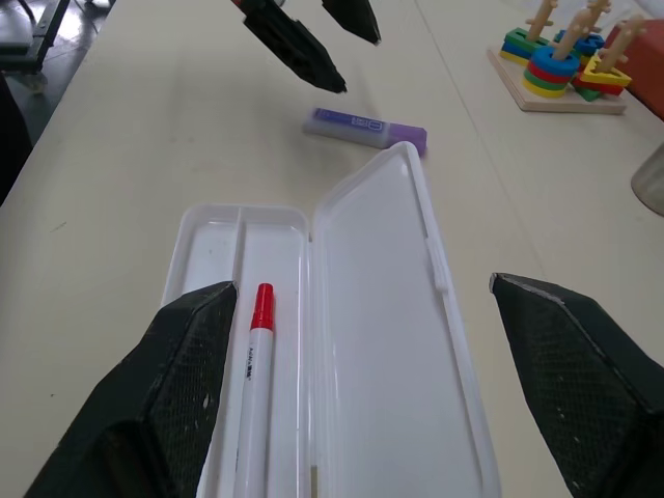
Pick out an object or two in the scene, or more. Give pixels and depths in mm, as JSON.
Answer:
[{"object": "highlighter", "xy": [363, 126], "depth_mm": 369}, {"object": "red marker", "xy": [255, 363], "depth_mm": 229}]

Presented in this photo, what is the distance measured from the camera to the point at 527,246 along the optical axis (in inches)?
12.83

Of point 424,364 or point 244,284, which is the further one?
point 244,284

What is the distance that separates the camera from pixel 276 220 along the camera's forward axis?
302 millimetres

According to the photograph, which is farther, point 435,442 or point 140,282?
point 140,282

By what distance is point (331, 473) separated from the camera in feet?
0.651

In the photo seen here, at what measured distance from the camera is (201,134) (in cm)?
35.8

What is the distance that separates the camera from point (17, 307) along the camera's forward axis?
0.241 meters

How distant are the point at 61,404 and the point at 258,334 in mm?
108

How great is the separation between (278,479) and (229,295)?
14.6 cm

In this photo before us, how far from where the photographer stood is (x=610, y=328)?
68mm

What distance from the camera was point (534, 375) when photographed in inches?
3.25

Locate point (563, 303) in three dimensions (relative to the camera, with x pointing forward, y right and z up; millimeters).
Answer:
(74, 43, -10)

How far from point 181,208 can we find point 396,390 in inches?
8.08

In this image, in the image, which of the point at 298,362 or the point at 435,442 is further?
the point at 298,362

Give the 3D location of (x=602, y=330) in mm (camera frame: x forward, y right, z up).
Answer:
(68, 46, -13)

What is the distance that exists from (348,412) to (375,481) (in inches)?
1.43

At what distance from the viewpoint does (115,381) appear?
61 millimetres
